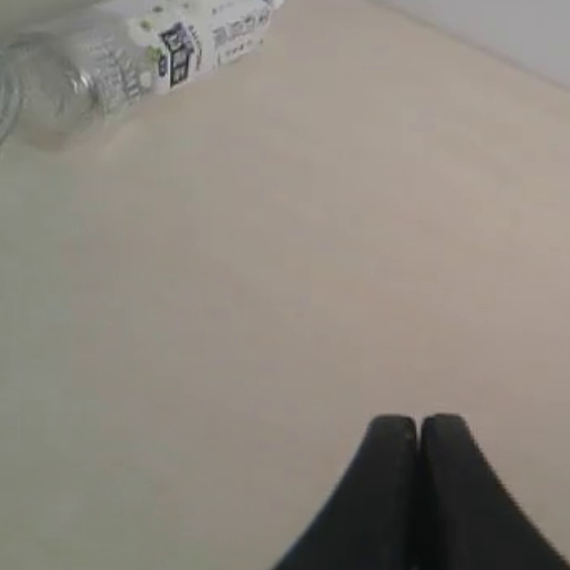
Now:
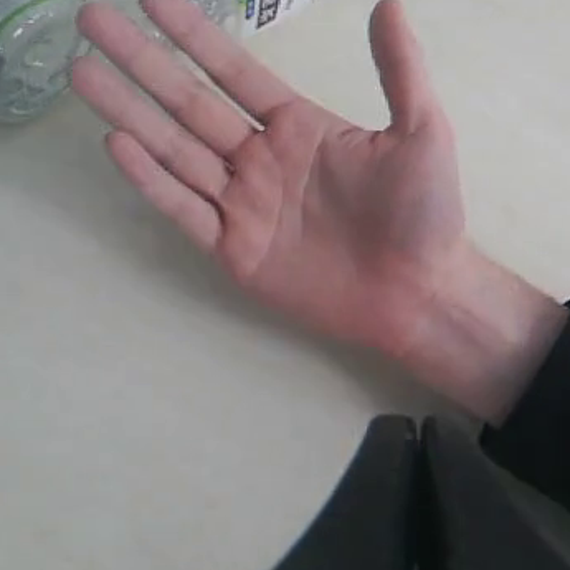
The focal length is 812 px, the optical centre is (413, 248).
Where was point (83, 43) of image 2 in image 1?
[13, 100]
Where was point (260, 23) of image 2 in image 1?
[173, 81]
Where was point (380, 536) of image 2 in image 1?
on the gripper
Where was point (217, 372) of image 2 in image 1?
[158, 375]
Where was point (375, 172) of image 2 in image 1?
moved
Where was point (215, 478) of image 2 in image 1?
[164, 466]
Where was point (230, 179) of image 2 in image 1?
moved
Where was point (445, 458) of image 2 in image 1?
on the gripper
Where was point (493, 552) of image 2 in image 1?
on the gripper
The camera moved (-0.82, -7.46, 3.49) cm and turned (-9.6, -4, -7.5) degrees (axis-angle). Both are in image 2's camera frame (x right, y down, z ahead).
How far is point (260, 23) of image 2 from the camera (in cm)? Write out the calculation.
In image 1: (173, 81)
Lens distortion: small
Corrected for the turn = (173, 81) rotated by (9.6, 4, 7.5) degrees = (256, -91)
Parallax in y = -91 - 23 = -114 px
Pixels from centre = -91 - 248 = -339 px
Depth = (focal length * move down - pixels from centre * move ahead) / parallax = (812 * (-7.46) - (-339) * 3.49) / (-114) = (-6057.52 - (-1183.11)) / (-114) = -4874.41 / (-114) = 42.8 cm
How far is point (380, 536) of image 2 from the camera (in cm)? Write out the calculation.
In image 1: it moves with the camera, so can't triangulate
Depth ≈ 8.4 cm
